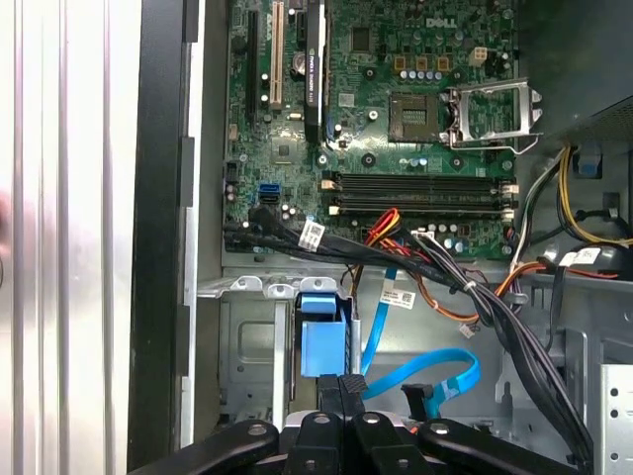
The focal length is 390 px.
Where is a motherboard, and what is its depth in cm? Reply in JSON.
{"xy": [343, 86], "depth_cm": 33.4}
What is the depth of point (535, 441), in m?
0.300
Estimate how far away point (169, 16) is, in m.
0.173
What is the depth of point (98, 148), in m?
0.347
